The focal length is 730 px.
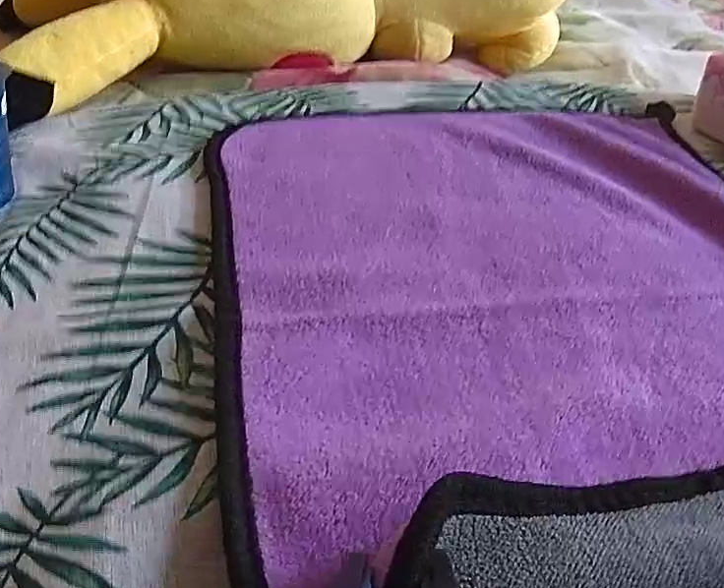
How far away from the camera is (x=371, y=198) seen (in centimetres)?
32.2

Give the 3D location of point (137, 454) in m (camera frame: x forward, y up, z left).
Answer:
(0.204, -0.045, 0.066)

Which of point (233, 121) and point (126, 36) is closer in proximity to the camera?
point (233, 121)

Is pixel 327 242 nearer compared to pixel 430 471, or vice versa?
pixel 430 471

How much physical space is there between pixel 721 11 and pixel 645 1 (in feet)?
0.376

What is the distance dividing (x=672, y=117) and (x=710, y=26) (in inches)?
15.86

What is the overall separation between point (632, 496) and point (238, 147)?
258 mm

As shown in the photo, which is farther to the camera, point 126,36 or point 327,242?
point 126,36

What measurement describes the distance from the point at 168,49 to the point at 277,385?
33.6cm

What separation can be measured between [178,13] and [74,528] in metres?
0.376

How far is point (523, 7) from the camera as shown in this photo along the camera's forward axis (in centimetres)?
53.2

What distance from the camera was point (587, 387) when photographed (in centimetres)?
23.0

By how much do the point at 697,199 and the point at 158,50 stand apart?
1.159ft

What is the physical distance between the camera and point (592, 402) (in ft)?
0.735

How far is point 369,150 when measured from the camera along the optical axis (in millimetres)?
361

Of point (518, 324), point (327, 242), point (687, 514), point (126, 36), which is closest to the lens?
point (687, 514)

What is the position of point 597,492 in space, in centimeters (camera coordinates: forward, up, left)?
(17.6, -5.0, -6.0)

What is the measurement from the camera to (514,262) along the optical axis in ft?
0.941

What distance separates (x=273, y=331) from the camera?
244mm

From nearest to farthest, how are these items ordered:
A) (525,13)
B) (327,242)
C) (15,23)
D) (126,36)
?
(327,242)
(126,36)
(525,13)
(15,23)

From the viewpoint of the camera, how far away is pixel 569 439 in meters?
0.210

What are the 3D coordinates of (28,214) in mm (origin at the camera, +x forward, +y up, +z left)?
(317, 41, 155)

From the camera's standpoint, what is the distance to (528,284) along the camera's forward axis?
274mm
